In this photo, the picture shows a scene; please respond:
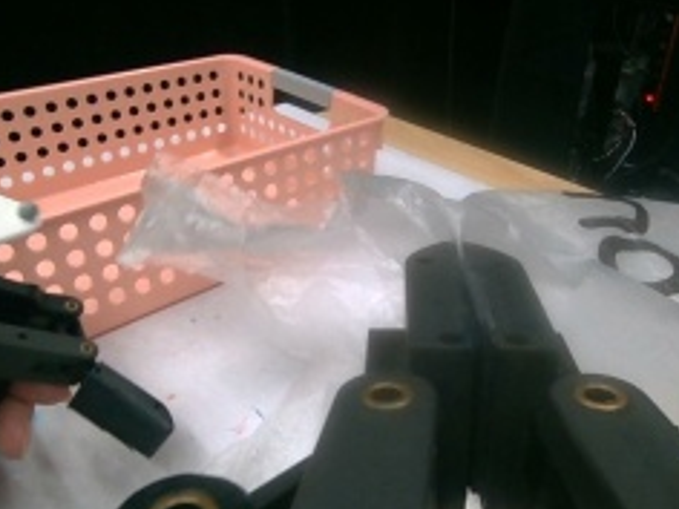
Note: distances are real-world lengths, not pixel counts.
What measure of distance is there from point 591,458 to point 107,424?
23.7 centimetres

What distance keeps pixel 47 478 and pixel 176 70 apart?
0.362 meters

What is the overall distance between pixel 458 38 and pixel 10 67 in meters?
0.919

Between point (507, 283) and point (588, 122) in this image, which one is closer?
point (507, 283)

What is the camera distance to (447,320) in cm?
8.6

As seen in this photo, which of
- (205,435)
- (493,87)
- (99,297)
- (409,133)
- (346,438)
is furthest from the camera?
(493,87)

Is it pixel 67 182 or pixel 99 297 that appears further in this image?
pixel 67 182

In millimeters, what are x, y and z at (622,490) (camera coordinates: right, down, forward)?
(26, 21, 53)

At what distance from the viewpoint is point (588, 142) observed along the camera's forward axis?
1.763 m

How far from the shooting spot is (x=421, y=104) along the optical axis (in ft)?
4.870

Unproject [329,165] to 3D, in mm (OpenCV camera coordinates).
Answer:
(-5, -59, 422)

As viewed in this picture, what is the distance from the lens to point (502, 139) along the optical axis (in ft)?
5.123

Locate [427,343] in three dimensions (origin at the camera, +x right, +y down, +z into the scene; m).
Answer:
(0.011, 0.012, 0.080)

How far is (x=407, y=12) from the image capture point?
1370 mm

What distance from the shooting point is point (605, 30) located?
1674 millimetres

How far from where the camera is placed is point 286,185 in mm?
405

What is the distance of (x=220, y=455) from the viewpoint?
284 millimetres

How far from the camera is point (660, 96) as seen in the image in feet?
5.750

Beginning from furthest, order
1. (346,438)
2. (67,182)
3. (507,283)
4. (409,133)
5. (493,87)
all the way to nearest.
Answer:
(493,87) → (409,133) → (67,182) → (507,283) → (346,438)

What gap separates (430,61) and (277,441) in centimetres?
129.0

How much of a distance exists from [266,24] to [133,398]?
3.637 feet

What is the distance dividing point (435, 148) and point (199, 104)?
0.218 meters

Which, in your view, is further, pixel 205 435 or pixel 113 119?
pixel 113 119
